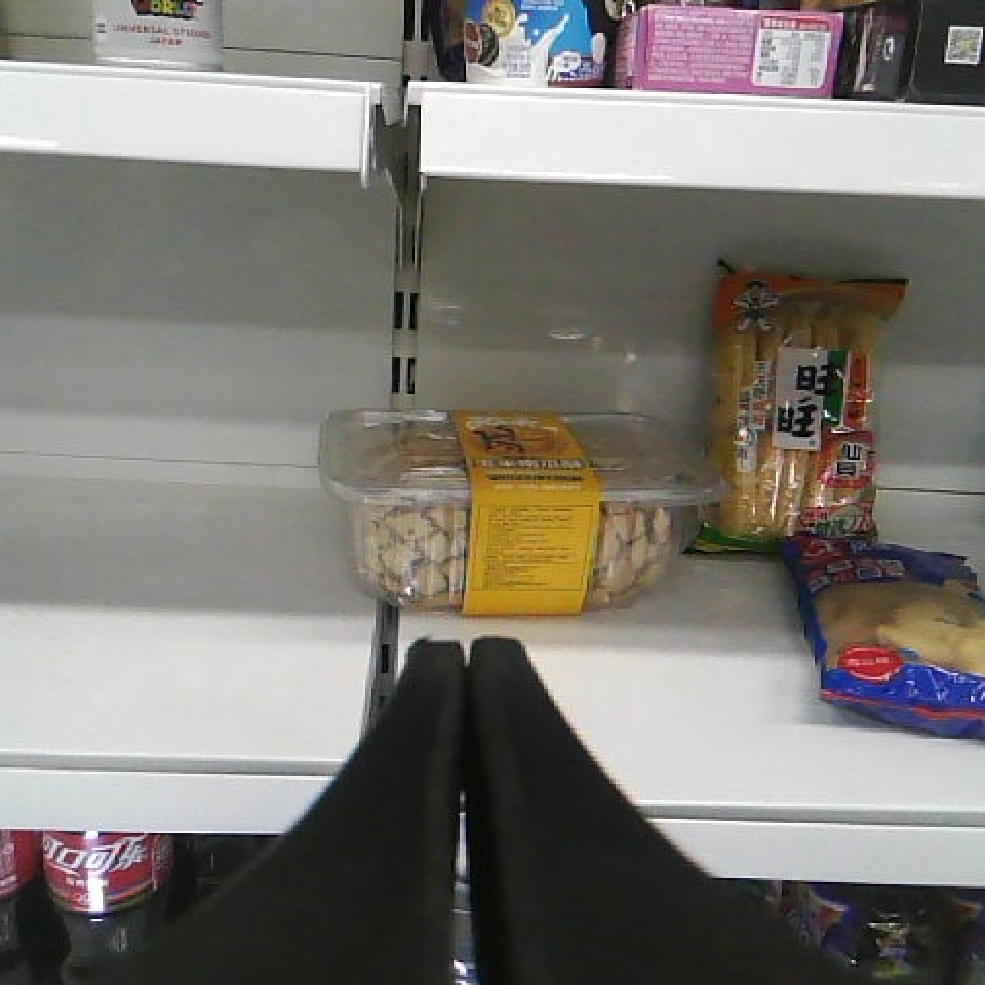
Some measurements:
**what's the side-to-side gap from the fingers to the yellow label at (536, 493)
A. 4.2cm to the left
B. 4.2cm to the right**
B

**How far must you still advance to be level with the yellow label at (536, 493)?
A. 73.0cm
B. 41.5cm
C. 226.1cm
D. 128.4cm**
B

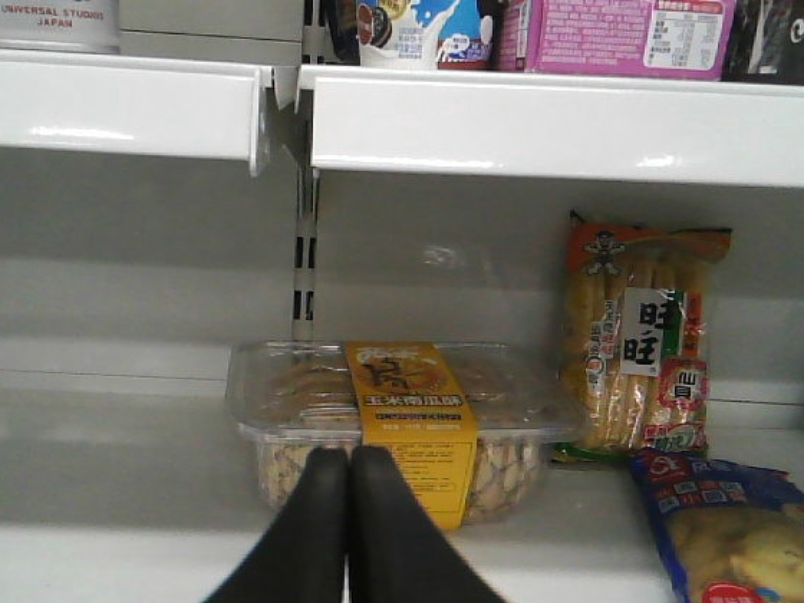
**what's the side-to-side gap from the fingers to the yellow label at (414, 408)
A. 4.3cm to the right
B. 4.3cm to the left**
A

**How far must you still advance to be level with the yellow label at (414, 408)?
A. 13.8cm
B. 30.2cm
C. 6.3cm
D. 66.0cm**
B

